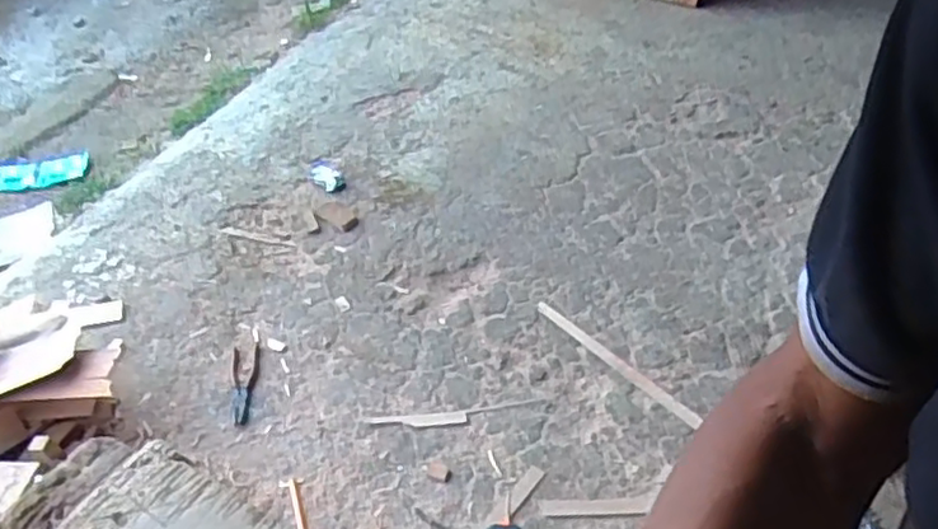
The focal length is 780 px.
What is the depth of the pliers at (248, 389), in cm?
154.3
